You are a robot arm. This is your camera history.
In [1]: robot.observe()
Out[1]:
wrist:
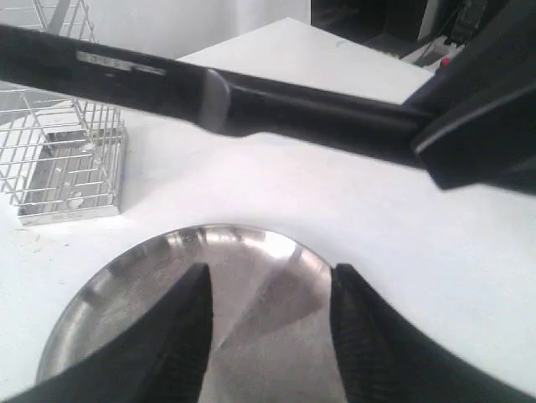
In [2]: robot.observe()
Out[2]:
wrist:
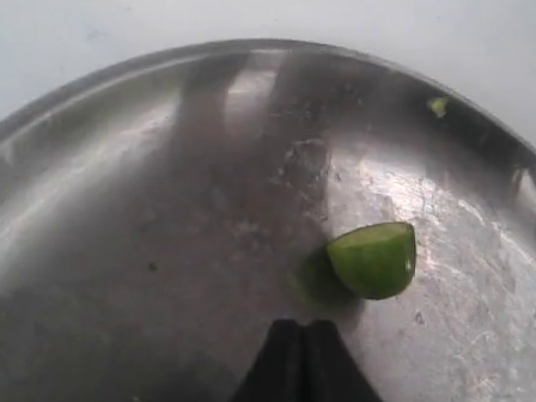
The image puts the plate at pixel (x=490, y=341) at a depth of 18 cm.
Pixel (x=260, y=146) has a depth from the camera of 16 cm.
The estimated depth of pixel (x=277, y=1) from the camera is 19 cm.
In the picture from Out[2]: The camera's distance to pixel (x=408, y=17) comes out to 23 cm.
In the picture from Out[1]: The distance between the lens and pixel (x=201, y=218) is 45 cm.
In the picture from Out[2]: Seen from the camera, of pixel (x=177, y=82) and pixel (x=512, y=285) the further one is pixel (x=512, y=285).
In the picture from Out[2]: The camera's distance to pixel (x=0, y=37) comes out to 14 cm.
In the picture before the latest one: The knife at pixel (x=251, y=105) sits 11 cm from the camera.
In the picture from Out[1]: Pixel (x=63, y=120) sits 61 cm from the camera.
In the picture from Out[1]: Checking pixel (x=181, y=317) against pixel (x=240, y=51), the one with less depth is pixel (x=181, y=317).
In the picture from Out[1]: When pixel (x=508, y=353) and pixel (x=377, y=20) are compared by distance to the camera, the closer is pixel (x=508, y=353).
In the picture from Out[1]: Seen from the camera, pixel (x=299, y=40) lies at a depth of 83 cm.
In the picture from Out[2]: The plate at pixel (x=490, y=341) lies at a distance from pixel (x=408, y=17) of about 12 cm.
